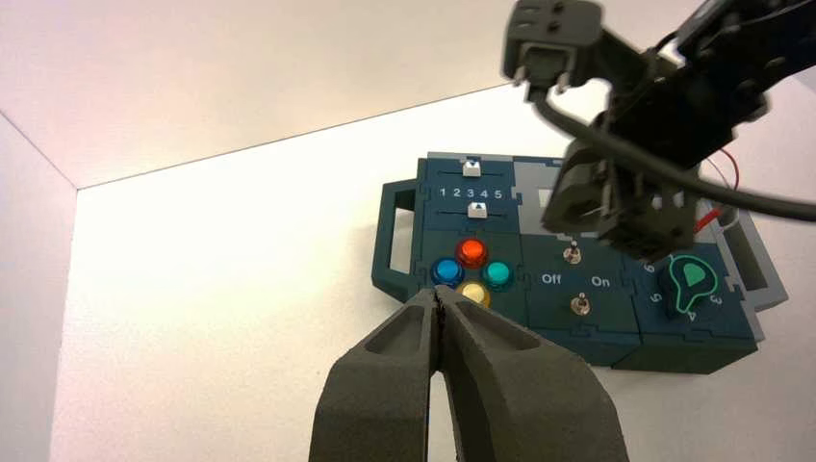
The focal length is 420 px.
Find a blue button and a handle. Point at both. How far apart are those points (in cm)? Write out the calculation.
Blue button: pixel (448, 273), depth: about 39.3 cm
Handle: pixel (392, 281), depth: about 39.9 cm
Offset across the image: about 5.4 cm
Depth offset = 39.9 - 39.3 = 0.6 cm
Total distance = sqrt(offset across the image^2 + depth offset^2) = sqrt(5.4^2 + 0.6^2) = 5.4 cm
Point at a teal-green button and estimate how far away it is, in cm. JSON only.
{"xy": [497, 269], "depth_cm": 39.3}
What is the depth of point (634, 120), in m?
0.229
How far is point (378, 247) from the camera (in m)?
0.419
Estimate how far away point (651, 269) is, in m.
0.401
